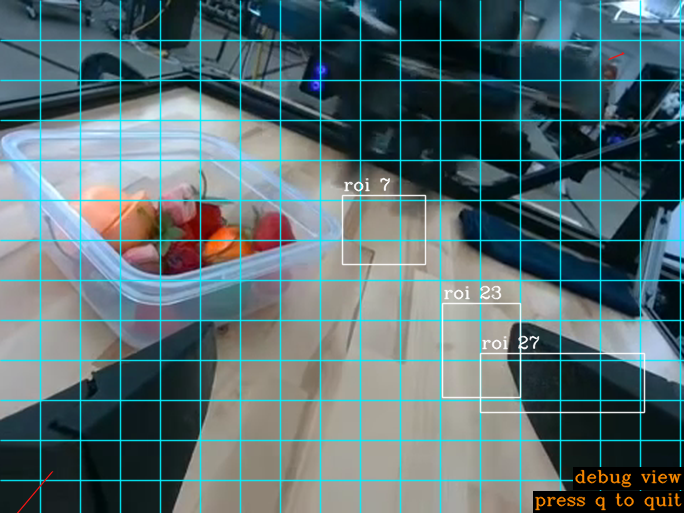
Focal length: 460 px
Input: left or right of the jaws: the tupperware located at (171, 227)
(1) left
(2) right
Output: 1
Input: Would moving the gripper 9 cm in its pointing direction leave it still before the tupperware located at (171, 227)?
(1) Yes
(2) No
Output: 1
